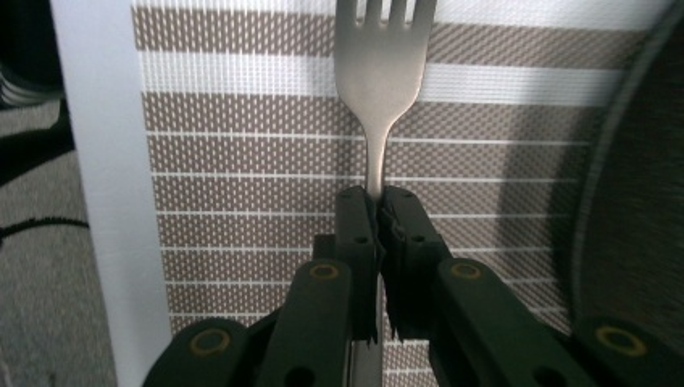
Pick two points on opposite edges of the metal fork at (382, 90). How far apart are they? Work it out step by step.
Physical span ≈ 4.5 cm
Endpoints: (378, 197), (385, 22)
Apparent span = √((385 - 378)² + (197 - 22)²) = 175 px
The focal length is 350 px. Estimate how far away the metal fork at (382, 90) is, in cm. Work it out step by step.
Distance = focal length · physical span / apparent span = 350 · 4.5 / 175 = 9.0 cm
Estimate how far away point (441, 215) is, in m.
0.120
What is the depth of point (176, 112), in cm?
10.6
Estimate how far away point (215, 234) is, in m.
0.118
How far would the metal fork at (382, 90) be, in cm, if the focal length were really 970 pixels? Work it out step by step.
Distance = focal length · physical span / apparent span = 970 · 4.5 / 175 = 24.9 cm
